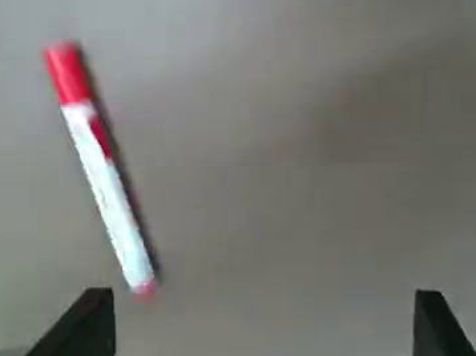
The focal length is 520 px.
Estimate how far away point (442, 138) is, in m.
0.266
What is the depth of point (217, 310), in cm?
29.9
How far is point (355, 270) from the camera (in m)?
0.290
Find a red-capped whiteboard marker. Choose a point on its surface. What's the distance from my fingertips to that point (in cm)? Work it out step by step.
Where the fingertips would meet: pixel (267, 298), depth ≈ 15.6 cm
Red-capped whiteboard marker: pixel (63, 57), depth ≈ 24.9 cm
Forward = object depth - fingertip depth = 24.9 - 15.6 = 9.3 cm
Right of the fingertips ≈ -10.4 cm
Down from the fingertips ≈ -8.6 cm
Total distance = √(forward² + right² + down²) = √(9.3² + (-10.4)² + (-8.6)²) = 16.4 cm
